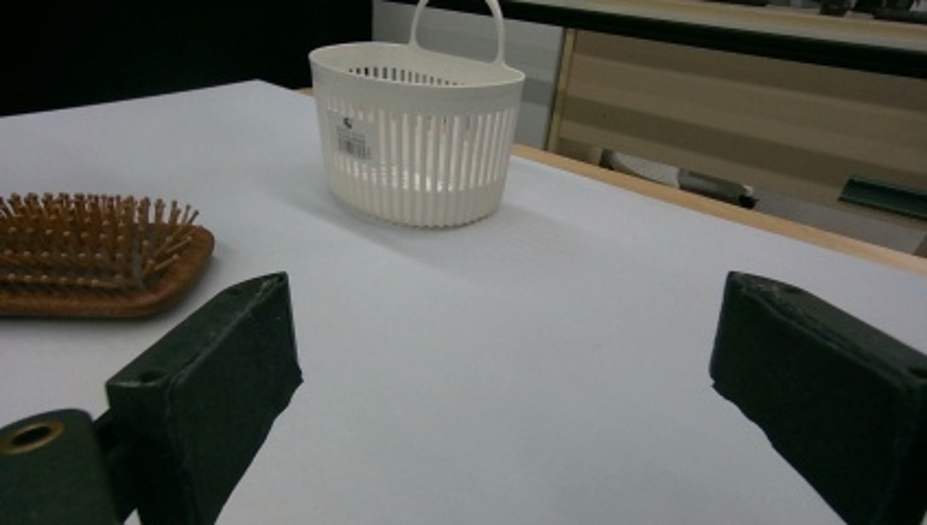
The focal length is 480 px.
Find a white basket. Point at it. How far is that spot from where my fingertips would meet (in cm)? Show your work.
Where the fingertips would meet: at (499, 289), depth ≈ 11.2 cm
White basket: at (416, 103), depth ≈ 28.5 cm
Forward = object depth − fingertip depth = 28.5 − 11.2 = 17.3 cm
Right of the fingertips ≈ -3.6 cm
Down from the fingertips ≈ -10.1 cm
Straight-line distance = √(forward² + right² + down²) = √(17.3² + (-3.6)² + (-10.1)²) = 20.4 cm
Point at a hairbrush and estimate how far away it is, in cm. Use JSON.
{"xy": [103, 254], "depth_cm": 23.3}
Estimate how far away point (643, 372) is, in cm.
23.3
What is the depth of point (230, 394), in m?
0.071
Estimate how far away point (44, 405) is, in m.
0.190
